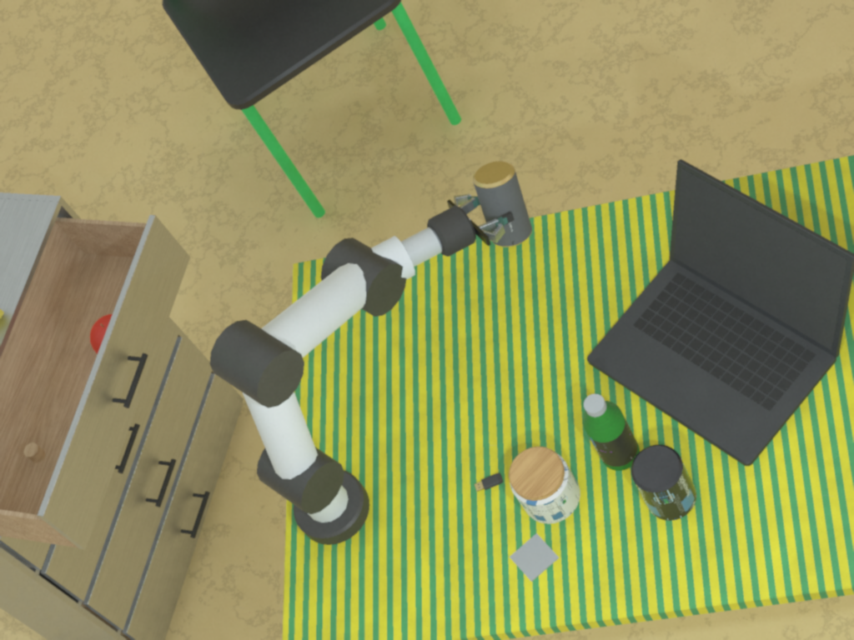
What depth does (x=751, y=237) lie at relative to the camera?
8.430 ft

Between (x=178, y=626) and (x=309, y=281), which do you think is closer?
(x=309, y=281)

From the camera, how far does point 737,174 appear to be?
3.732 meters

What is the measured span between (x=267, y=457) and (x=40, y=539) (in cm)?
62.4

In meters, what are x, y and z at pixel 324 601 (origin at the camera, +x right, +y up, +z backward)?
(-0.156, -0.426, -2.653)

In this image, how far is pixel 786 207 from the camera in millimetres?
2732

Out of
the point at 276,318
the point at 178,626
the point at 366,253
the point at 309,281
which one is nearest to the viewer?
the point at 276,318

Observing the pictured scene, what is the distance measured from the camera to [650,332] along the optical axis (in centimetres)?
268.5

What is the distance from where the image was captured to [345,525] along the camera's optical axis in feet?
8.741

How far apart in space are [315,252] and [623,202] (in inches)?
50.86

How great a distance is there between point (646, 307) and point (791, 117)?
121.1 cm

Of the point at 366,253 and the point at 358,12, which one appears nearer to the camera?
the point at 366,253

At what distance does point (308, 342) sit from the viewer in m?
2.456

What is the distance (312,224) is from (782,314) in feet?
5.402

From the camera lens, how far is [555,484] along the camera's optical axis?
2517 millimetres

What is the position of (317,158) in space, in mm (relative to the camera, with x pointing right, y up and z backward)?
(-258, 380, -4125)

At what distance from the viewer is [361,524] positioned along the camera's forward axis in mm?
2686
